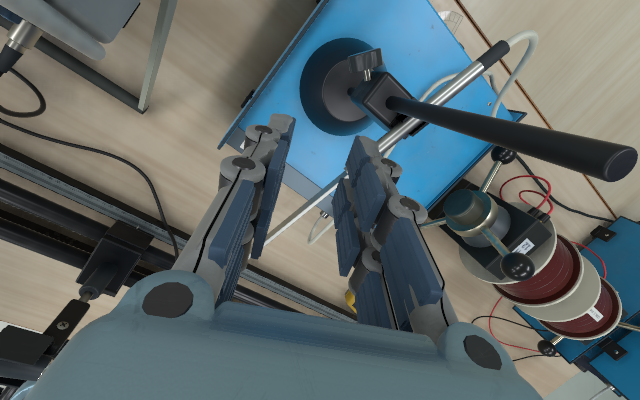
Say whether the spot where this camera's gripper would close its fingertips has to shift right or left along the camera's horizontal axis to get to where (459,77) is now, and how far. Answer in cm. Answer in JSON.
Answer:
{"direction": "right", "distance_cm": 9.8}

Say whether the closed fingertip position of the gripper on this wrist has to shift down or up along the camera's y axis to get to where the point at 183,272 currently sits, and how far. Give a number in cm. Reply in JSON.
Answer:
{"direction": "down", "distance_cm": 2.4}

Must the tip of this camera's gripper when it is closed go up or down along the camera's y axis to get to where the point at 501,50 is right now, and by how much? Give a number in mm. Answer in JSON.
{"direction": "up", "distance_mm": 89}

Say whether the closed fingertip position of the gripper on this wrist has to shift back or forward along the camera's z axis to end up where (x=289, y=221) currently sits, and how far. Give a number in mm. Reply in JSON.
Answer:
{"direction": "forward", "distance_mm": 64}

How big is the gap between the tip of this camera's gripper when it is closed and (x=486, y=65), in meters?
0.14

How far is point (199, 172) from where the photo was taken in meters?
0.45

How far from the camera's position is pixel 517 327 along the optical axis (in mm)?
779

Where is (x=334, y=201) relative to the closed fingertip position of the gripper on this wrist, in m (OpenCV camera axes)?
(0.012, 0.011, 0.023)

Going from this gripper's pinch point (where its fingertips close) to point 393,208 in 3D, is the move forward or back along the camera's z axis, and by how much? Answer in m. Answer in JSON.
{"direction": "back", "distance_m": 0.049}

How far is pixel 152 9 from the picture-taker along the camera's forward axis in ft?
1.15

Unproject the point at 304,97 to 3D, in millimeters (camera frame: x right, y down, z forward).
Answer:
(-17, -113, 308)

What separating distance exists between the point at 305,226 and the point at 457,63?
13.49 inches

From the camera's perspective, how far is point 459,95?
34.7 centimetres

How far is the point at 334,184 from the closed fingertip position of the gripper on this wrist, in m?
0.06

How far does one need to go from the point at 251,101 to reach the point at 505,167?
50.1 centimetres

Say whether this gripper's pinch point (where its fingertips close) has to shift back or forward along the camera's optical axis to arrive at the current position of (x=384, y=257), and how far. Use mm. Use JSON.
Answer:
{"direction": "back", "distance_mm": 49}

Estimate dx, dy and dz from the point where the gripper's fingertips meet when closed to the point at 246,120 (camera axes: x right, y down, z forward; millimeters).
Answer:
(-80, -80, 167)

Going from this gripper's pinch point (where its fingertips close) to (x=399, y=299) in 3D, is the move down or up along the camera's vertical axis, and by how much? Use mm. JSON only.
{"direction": "down", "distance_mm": 40}

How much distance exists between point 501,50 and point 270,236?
206 millimetres

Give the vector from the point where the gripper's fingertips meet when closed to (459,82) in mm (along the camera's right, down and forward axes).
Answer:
(98, -69, 41)
